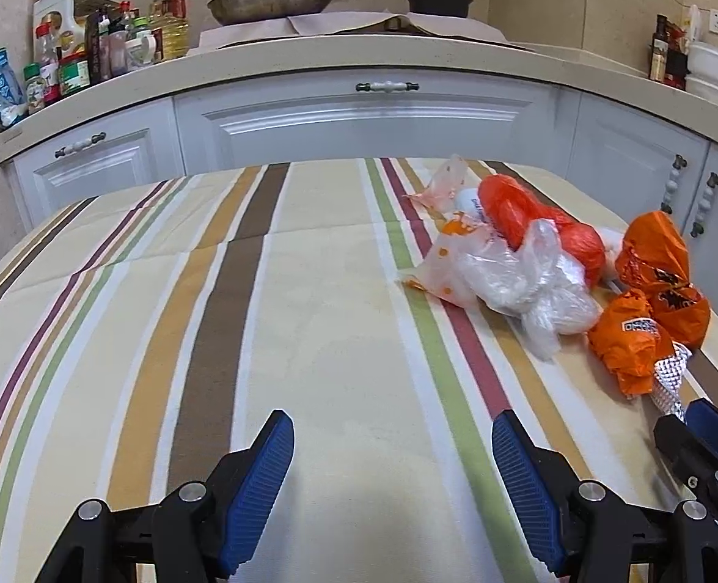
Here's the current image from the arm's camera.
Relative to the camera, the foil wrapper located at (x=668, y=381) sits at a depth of 13.6 cm.
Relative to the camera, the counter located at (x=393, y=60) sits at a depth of 58.8 cm.
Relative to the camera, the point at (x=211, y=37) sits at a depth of 62.5 cm.
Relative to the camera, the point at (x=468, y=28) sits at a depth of 70.4 cm.
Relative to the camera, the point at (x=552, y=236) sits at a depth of 17.5 cm.
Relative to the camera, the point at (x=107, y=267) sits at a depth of 27.7 cm.
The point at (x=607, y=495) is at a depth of 6.2 cm.
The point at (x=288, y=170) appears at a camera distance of 44.5 cm.
